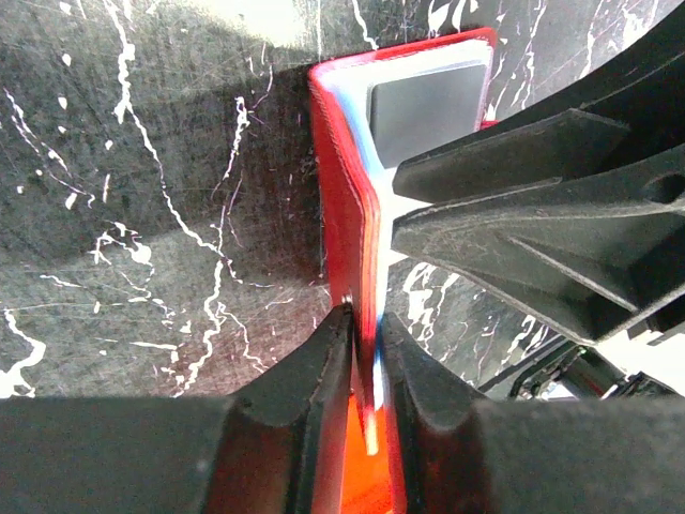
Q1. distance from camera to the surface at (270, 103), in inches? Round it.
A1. 6 inches.

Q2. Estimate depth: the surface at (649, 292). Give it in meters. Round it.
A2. Roughly 0.13 meters.

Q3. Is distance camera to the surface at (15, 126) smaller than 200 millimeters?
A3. Yep.

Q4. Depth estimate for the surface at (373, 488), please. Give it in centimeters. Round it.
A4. It's 25 centimeters away.

